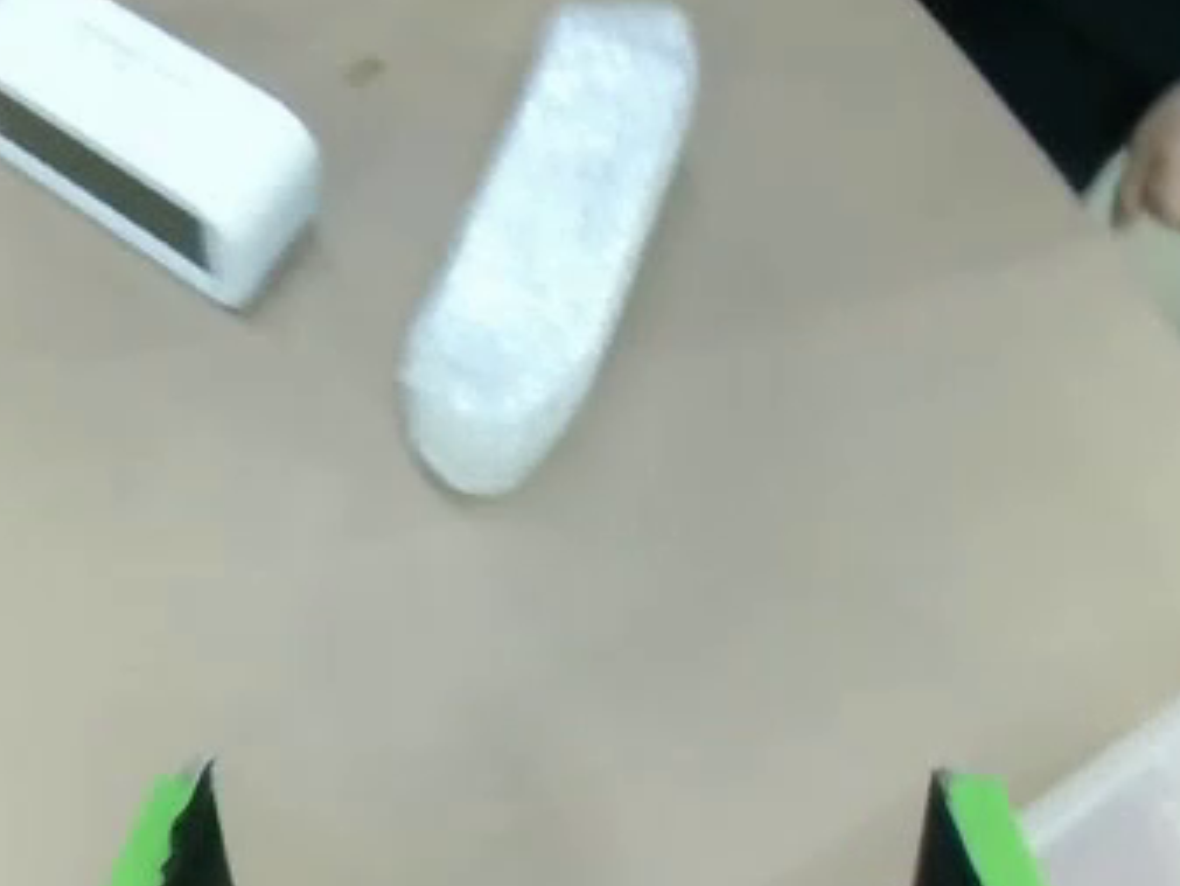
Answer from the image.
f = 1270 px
true length of the bubble wrap at 509,341 (m)	0.182
the bubble wrap at 509,341 physical width (m)	0.053
